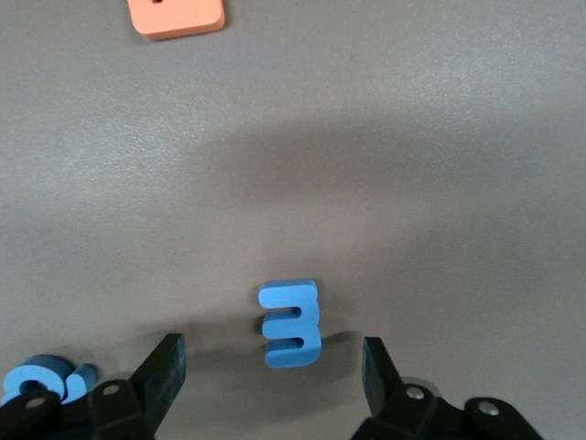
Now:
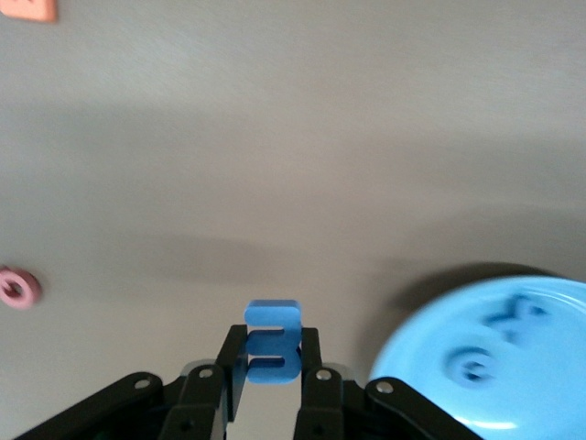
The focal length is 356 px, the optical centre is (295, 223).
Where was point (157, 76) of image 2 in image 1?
[415, 67]
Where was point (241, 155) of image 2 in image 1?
[563, 155]
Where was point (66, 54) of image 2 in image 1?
[250, 75]
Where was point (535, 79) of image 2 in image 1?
out of view
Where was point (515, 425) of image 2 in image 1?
out of view
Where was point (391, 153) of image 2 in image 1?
out of view
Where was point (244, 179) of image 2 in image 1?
[572, 191]
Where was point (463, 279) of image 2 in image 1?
out of view
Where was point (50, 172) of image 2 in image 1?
[238, 286]
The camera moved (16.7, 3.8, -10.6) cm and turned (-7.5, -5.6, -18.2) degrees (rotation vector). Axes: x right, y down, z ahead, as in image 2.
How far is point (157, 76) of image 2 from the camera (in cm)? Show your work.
In image 1: (415, 67)
Lens distortion: small
With the camera's turn undone = (415, 67) rotated by (7.5, 5.6, 18.2) degrees = (520, 57)
Shift in x = 520 − 157 = 363 px
Pixels from centre = 520 − 295 = 225 px
Depth = (focal length × move right − pixels from centre × move ahead) ÷ shift = (356 × 16.7 − 225 × (-10.6)) ÷ 363 = (5945.2 − (-2385)) ÷ 363 = 8330.2 ÷ 363 = 22.9 cm
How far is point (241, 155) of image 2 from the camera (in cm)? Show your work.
In image 1: (563, 155)
Lens distortion: small
With the camera's turn undone = (563, 155) rotated by (7.5, 5.6, 18.2) degrees = (644, 202)
Shift in x = 644 − 241 = 403 px
Pixels from centre = 644 − 295 = 349 px
Depth = (focal length × move right − pixels from centre × move ahead) ÷ shift = (356 × 16.7 − 349 × (-10.6)) ÷ 403 = (5945.2 − (-3699.4)) ÷ 403 = 9644.6 ÷ 403 = 23.9 cm
